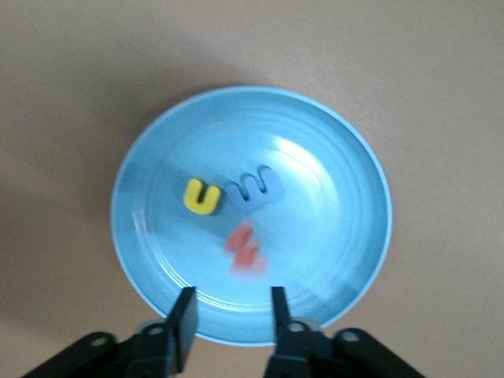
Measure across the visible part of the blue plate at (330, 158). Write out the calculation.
Physical size ~ 19.6 cm
Edge pixels: (118, 259), (382, 169)
Size in pixels = sqrt((382 - 118)**2 + (259 - 169)**2) = 279 px
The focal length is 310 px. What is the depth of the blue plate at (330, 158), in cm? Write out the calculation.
Depth = focal length * physical size / size in pixels = 310 * 19.6 / 279 = 21.8 cm
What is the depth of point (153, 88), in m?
0.209
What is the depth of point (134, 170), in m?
0.208
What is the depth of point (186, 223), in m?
0.230
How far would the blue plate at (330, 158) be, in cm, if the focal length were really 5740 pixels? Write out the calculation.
Depth = focal length * physical size / size in pixels = 5740 * 19.6 / 279 = 403.2 cm
